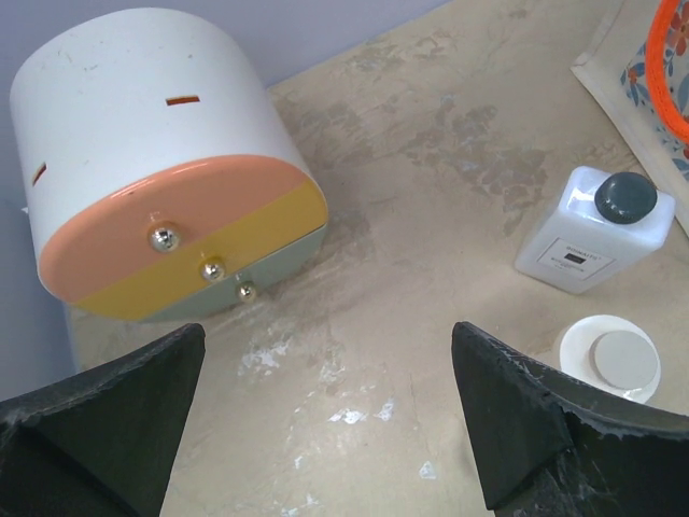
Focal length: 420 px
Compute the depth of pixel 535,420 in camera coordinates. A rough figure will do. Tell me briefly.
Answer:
About 8 cm from the camera.
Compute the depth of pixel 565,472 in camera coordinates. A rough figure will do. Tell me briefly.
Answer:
About 7 cm from the camera.
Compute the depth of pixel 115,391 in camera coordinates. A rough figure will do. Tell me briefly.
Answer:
About 9 cm from the camera.
